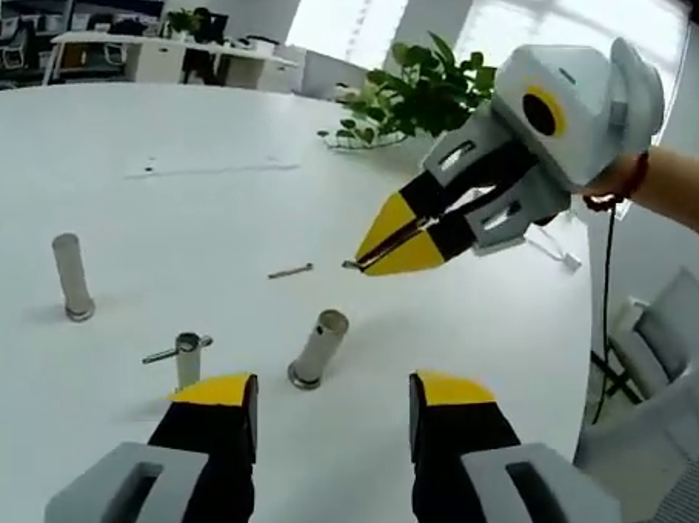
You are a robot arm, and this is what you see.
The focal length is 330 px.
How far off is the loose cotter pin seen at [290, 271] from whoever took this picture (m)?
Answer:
0.315
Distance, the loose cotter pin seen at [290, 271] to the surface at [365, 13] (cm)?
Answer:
357.0
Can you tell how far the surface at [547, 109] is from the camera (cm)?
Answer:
11.5
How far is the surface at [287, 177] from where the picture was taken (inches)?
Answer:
19.2
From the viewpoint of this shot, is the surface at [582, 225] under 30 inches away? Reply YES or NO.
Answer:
NO.
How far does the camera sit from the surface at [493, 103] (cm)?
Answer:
16.5
